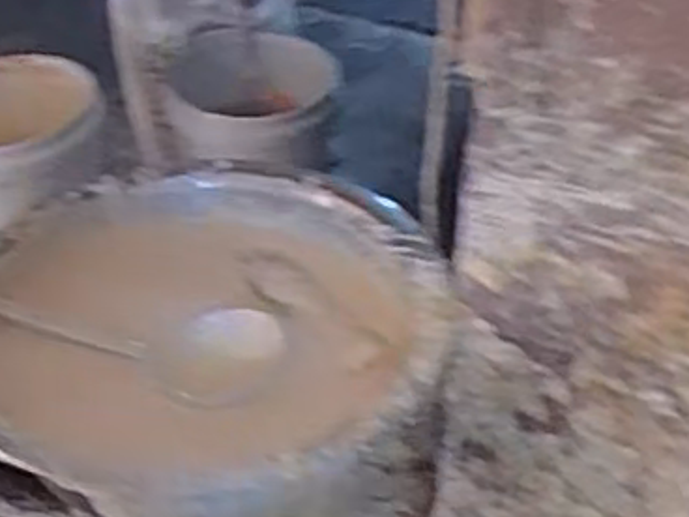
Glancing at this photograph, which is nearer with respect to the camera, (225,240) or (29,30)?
(225,240)

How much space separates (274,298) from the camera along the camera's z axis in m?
1.034

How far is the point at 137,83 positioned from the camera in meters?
1.728

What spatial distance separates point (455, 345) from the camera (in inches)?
38.97

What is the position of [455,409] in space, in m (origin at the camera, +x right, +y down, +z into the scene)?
(0.094, 0.128, 1.023)

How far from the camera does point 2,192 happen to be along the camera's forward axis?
1.468 metres

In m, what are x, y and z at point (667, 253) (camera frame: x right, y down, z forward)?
(0.231, -0.004, 0.865)

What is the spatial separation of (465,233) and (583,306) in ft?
0.341

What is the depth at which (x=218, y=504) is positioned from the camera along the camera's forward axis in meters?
0.845

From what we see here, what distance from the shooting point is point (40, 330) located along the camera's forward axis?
0.947 metres

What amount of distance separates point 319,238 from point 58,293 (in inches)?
9.31

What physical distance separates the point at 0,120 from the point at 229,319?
1.965ft

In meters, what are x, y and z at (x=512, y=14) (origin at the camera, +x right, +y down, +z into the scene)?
(0.113, -0.165, 0.808)

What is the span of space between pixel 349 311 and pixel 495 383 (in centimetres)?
13.5

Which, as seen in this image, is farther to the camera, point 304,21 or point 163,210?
point 304,21

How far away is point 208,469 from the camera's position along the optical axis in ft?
2.716

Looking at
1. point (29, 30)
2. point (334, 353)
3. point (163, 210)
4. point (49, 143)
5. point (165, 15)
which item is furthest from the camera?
point (29, 30)

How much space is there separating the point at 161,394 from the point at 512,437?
304 mm

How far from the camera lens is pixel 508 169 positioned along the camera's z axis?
878 millimetres

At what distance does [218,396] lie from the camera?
941 millimetres

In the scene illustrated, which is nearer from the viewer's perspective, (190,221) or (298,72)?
(190,221)

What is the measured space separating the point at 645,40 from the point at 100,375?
1.578ft

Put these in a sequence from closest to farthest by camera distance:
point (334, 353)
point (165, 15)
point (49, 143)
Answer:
point (334, 353) < point (49, 143) < point (165, 15)
